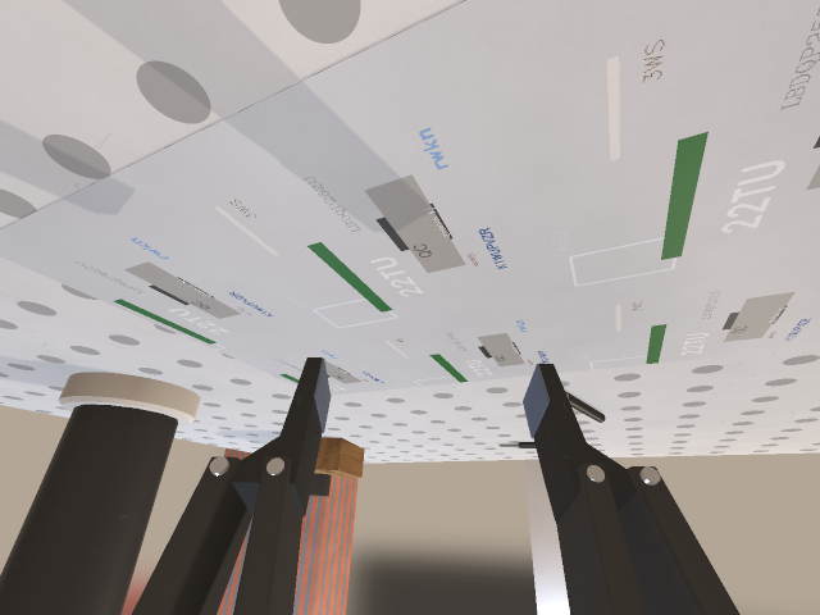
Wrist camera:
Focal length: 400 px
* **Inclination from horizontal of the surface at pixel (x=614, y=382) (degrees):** 0
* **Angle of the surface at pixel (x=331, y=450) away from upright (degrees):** 0
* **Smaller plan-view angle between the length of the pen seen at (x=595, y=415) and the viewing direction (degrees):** 42
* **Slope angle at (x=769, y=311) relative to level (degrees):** 0
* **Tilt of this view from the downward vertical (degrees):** 62
